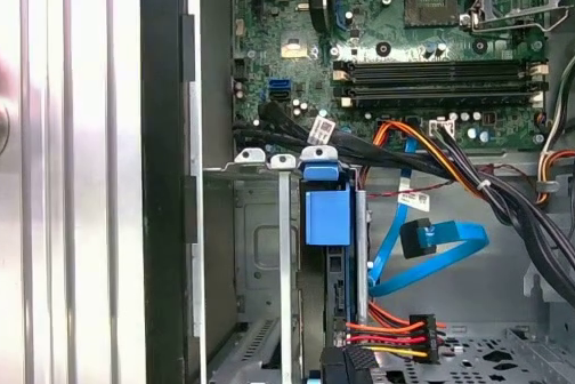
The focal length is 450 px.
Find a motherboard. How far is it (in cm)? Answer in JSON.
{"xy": [355, 7], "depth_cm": 35.8}
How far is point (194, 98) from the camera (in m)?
0.21
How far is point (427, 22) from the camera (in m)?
0.35
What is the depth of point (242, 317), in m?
0.38
